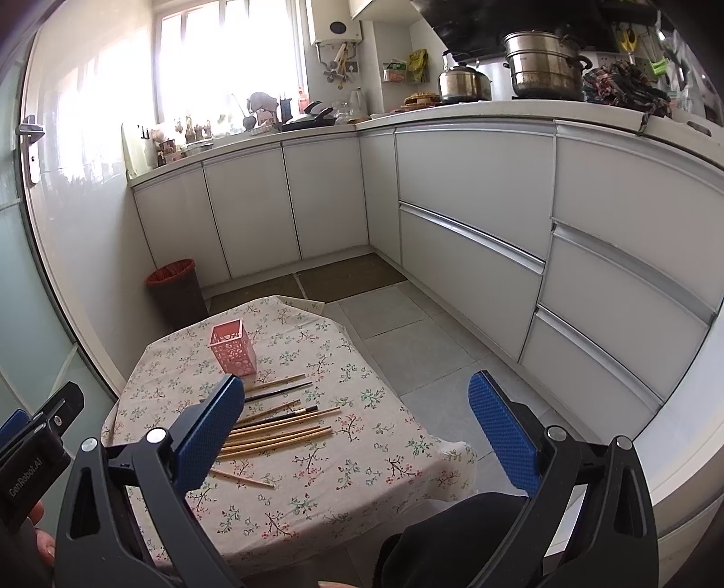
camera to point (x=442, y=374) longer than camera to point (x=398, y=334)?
no
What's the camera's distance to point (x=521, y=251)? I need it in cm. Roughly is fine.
61
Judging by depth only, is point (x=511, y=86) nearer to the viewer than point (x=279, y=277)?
yes
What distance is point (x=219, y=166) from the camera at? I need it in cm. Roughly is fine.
112
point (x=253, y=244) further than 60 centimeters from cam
yes
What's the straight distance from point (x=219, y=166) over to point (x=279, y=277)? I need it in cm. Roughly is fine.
70
